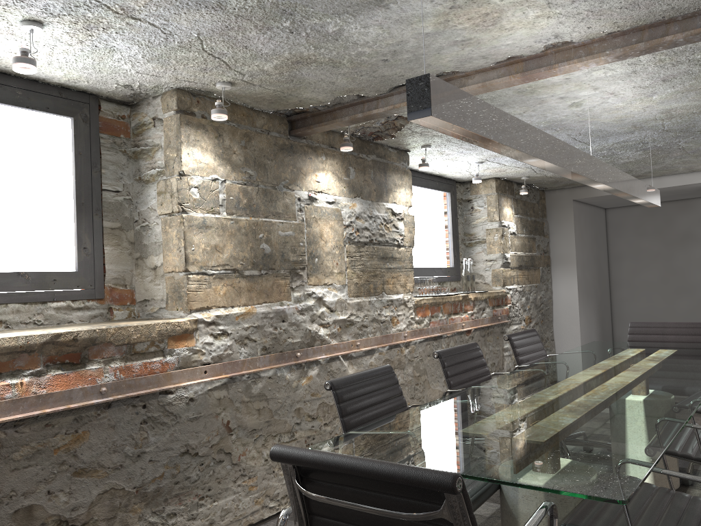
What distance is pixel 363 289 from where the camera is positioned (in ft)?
12.8

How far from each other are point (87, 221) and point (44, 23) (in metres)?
0.96

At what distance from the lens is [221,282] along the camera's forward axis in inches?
117

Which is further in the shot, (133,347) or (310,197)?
(310,197)

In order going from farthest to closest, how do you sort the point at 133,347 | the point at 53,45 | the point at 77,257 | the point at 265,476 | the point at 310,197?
the point at 310,197 > the point at 265,476 > the point at 77,257 > the point at 133,347 > the point at 53,45

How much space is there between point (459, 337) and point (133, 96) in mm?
3092

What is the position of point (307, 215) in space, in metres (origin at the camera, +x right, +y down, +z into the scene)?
(-0.25, -0.28, 3.51)

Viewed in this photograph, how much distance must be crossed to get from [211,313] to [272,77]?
1.14 metres

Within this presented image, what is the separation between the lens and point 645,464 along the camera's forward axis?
1539 millimetres

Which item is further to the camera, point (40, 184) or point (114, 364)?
point (40, 184)

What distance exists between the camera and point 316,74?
2.74 m

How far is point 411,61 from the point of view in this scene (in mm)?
2631

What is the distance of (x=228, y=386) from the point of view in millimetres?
2958

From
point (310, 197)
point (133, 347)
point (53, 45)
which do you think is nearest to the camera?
point (53, 45)

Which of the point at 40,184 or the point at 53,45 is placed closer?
the point at 53,45

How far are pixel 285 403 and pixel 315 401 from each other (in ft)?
0.88

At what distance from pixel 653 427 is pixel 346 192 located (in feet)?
7.75

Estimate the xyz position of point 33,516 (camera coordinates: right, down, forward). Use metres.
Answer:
(-1.14, 0.91, 2.19)

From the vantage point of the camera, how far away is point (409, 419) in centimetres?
216

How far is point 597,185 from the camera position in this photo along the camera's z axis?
9.76 feet

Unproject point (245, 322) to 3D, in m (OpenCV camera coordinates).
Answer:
(-0.53, 0.30, 3.07)

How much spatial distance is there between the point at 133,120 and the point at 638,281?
6.57 meters

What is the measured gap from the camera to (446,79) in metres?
2.87
